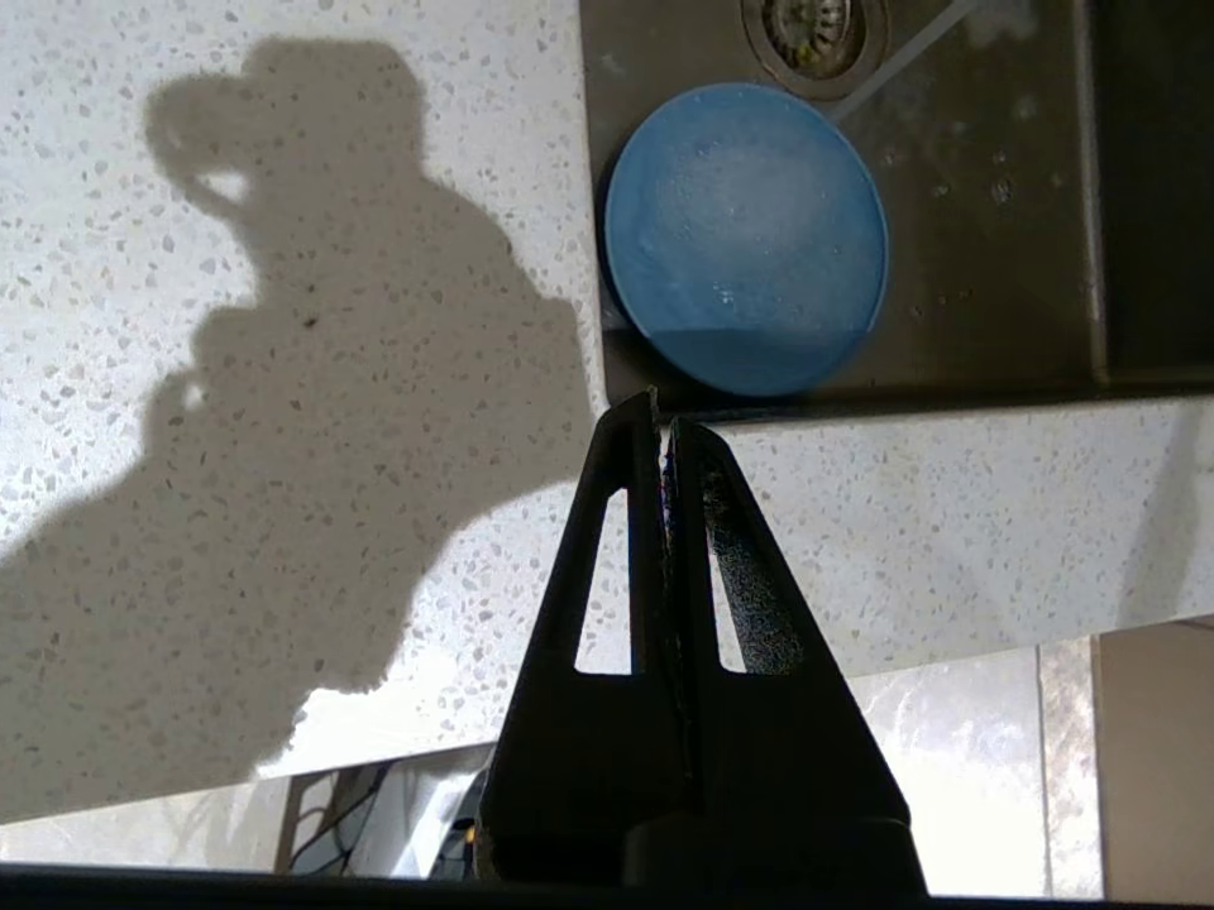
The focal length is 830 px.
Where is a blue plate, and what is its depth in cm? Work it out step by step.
Pixel: (748, 238)
Edge pixels: (637, 129), (857, 349)
Size in pixels = sqrt((857 - 637)^2 + (349 - 129)^2) = 311 px
True size: about 20.0 cm
Depth = focal length * true size / size in pixels = 830 * 20.0 / 311 = 53.4 cm
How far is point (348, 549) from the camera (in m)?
0.257
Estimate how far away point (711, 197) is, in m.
0.523
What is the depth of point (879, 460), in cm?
31.7
